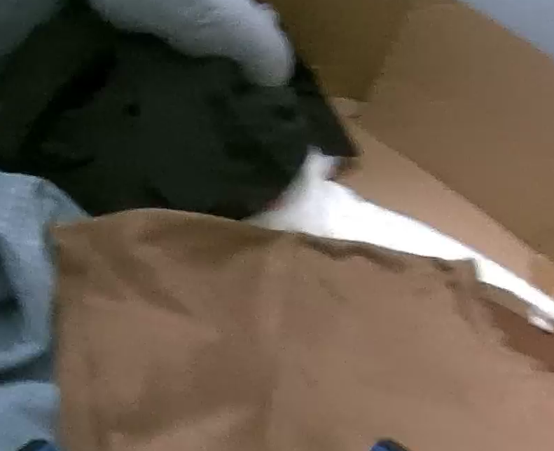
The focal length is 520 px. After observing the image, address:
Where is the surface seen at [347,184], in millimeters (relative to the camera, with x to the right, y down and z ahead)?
(79, -47, 576)

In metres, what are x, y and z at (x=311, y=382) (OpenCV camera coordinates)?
(0.025, 0.107, 0.345)

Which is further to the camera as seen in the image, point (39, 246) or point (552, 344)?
point (552, 344)

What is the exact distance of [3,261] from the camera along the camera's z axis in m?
0.243

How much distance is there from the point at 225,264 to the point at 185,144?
0.304 feet

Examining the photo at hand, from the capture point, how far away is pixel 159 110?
14.81 inches

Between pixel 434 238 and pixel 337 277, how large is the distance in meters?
0.142

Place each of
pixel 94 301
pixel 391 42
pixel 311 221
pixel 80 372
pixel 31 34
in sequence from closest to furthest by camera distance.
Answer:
pixel 80 372 < pixel 94 301 < pixel 31 34 < pixel 311 221 < pixel 391 42

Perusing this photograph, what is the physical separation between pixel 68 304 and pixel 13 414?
8.8 cm

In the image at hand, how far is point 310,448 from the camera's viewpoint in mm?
312

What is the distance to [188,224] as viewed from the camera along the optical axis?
362mm

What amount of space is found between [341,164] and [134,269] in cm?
32.5

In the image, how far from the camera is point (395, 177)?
2.013 feet

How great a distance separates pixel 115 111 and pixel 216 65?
0.089 m

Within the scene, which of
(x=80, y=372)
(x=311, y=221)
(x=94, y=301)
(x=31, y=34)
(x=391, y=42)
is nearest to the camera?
(x=80, y=372)

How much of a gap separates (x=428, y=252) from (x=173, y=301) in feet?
0.879

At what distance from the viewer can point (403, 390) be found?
370 mm

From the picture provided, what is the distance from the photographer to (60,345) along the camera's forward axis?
27.5 centimetres

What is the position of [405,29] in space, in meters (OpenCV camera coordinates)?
(0.153, -0.234, 0.572)

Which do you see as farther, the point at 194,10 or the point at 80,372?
the point at 194,10

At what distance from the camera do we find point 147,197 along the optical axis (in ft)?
1.190

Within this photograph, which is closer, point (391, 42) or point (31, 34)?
point (31, 34)

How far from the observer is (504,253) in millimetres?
585
